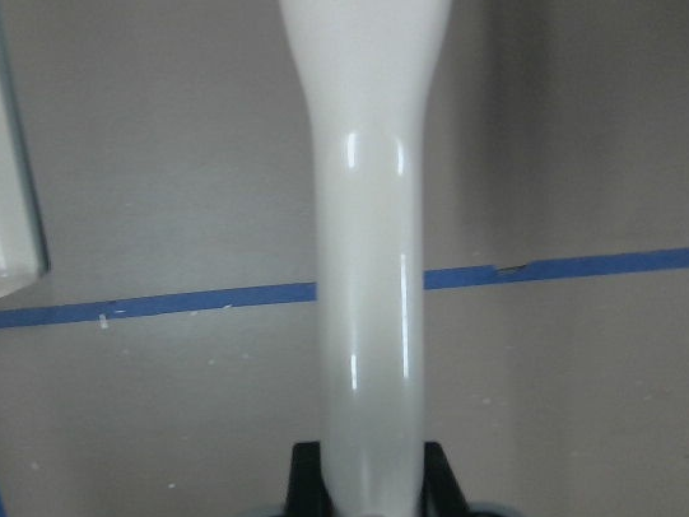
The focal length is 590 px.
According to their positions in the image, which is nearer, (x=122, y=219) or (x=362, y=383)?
(x=362, y=383)

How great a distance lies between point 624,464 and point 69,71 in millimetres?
342

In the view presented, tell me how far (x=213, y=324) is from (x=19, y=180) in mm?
118

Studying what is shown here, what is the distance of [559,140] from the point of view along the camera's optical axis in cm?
27.2

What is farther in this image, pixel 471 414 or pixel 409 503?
pixel 471 414

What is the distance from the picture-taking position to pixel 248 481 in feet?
1.08

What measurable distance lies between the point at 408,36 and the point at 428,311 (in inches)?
7.67

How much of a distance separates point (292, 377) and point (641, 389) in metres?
0.18

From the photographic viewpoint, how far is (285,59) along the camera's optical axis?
268 mm

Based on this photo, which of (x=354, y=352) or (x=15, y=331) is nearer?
(x=354, y=352)

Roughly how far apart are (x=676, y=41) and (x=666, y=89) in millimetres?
20

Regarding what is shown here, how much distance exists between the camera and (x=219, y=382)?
1.027ft

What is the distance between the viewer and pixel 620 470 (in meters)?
0.32

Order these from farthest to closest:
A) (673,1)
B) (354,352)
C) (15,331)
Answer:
(15,331)
(673,1)
(354,352)

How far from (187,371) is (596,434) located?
0.22m

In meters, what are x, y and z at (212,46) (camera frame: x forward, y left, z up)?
(0.267, 0.060, 0.096)

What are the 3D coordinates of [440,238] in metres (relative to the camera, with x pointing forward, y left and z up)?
(0.287, -0.046, 0.009)

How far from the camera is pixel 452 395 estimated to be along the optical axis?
1.015 feet

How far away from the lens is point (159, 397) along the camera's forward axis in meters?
0.32

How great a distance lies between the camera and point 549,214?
0.924 feet

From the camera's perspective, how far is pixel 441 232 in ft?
0.94

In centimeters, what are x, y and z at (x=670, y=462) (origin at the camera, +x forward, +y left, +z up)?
(31.5, -17.1, -10.8)

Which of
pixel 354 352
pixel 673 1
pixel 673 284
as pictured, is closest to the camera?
pixel 354 352
